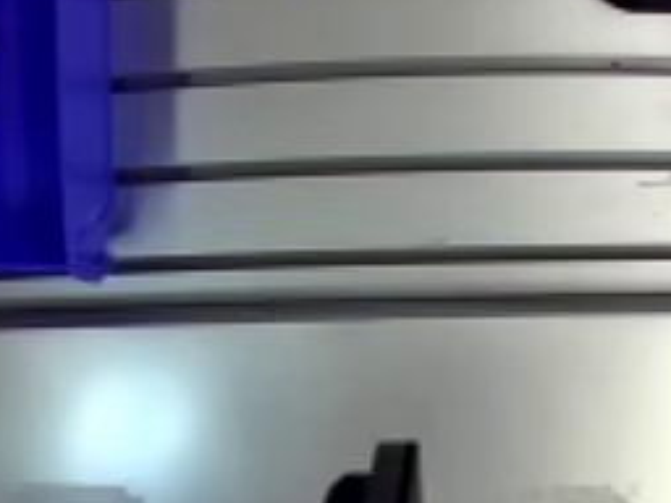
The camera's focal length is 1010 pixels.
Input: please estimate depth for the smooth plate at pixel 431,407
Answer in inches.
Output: 21.5 in.
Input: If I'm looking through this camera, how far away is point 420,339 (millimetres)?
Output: 531 mm.
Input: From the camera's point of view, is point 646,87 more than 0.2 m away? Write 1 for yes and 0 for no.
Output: 1
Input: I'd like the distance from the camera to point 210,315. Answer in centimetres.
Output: 54.6 cm.
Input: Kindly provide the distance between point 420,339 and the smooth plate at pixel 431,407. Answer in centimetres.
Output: 4.2 cm.
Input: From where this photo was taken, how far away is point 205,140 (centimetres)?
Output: 52.1 cm.
